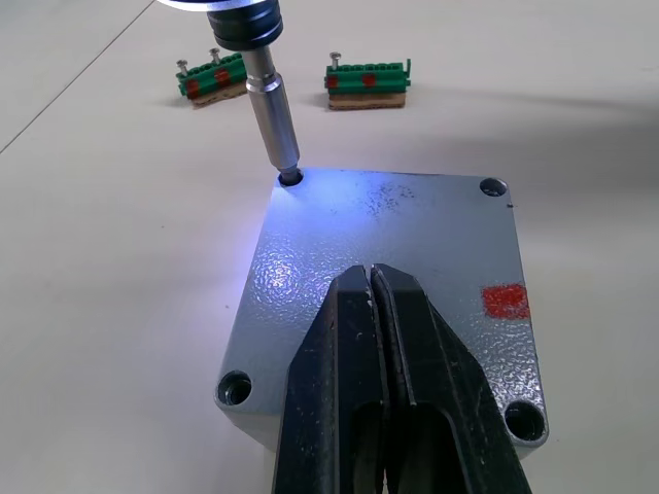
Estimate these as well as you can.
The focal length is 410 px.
- What's the depth of pixel (127,478) in this frame? Use cm. Number only.
= 13.4
- Which has the larger distance to the camera, pixel (237,74) or the lid at (432,233)?
= pixel (237,74)
- Looking at this photo, what's the depth of pixel (304,170)? Use cm. Number only.
= 13.6
- Say which is more distant from the camera: pixel (322,66) or pixel (269,465).
= pixel (322,66)
- I want to know how far pixel (345,263) is from the camera. Use cm. Number only.
= 11.2
- What's the camera's distance to pixel (508,248)? Use cm. Number only.
= 11.0
- how far between the lid at (432,233) and pixel (304,170)
Use cm. Number only.
= 4.8
